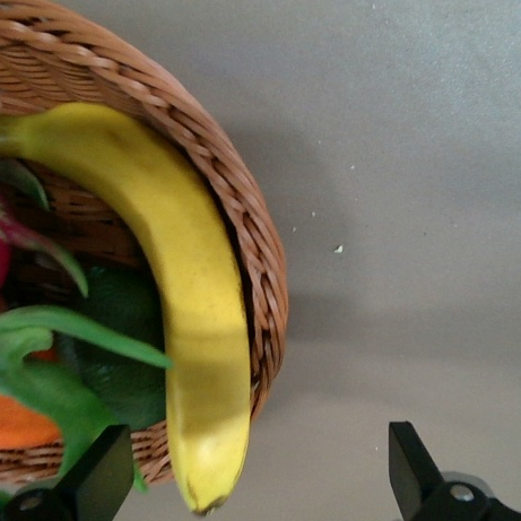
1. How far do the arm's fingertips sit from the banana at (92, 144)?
127 millimeters
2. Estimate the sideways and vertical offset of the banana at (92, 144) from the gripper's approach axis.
left: 65 millimeters, up: 108 millimeters
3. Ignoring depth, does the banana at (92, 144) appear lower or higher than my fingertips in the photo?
higher
